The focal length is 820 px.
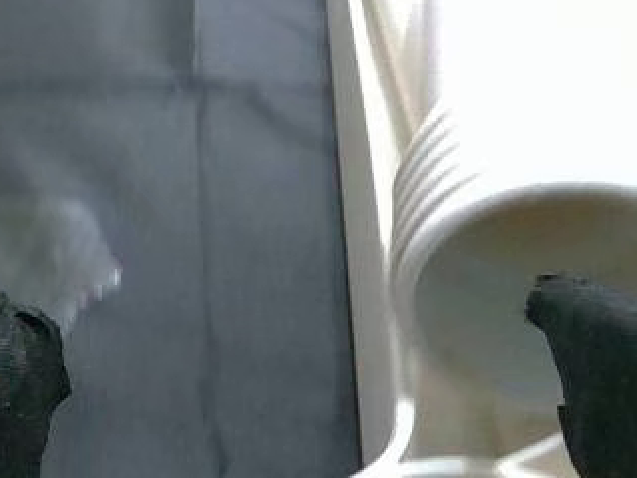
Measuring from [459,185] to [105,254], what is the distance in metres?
0.123

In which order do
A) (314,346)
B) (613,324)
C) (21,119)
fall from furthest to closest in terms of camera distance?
(21,119) > (314,346) > (613,324)

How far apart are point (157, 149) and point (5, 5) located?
126mm

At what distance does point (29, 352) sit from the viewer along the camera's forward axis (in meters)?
0.088

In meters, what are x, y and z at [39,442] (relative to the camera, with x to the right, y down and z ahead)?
(-0.032, 0.023, 0.090)

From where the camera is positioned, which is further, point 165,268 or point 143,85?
point 143,85

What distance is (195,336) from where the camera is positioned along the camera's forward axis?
0.198m

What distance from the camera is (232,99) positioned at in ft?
0.940

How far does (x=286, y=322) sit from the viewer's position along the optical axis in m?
0.206

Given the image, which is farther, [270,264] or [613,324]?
[270,264]

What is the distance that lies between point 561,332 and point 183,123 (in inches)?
7.57

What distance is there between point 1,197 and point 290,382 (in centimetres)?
10.5

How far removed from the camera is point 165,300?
20.7 centimetres

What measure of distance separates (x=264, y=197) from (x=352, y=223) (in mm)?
30

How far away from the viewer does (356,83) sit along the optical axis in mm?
266

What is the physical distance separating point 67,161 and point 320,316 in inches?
3.88

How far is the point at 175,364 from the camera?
0.625 ft

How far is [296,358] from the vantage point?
0.644 ft

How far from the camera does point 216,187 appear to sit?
0.810ft

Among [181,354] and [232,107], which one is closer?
[181,354]

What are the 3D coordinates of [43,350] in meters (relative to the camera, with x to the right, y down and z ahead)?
(-0.032, 0.013, 0.092)

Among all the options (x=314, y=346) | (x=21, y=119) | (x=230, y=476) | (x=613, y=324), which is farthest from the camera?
(x=21, y=119)

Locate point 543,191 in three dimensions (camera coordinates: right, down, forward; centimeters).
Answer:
(3.1, -0.6, 11.6)
